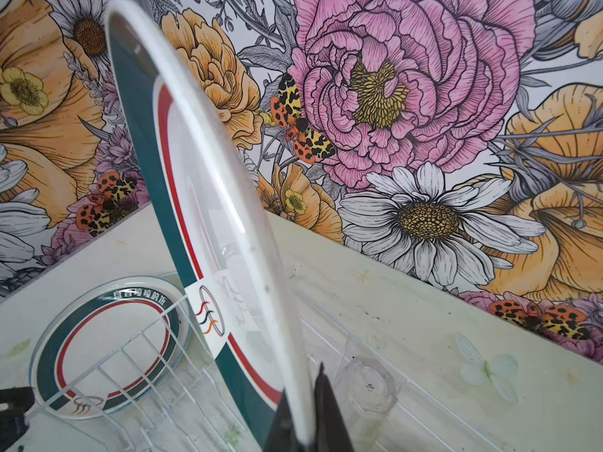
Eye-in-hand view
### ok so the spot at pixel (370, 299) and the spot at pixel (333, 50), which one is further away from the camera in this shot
The spot at pixel (370, 299)

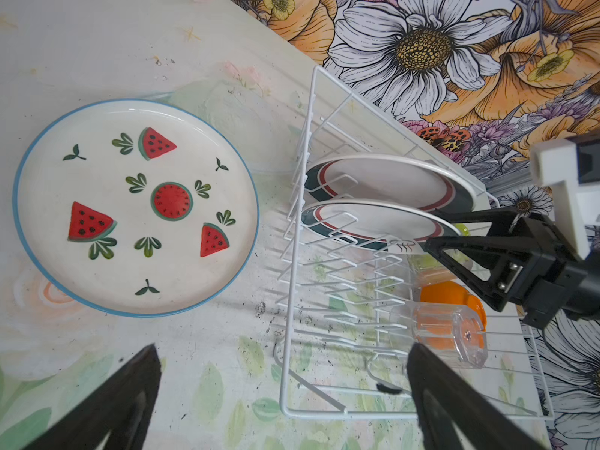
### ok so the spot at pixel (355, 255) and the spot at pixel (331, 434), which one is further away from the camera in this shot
The spot at pixel (355, 255)

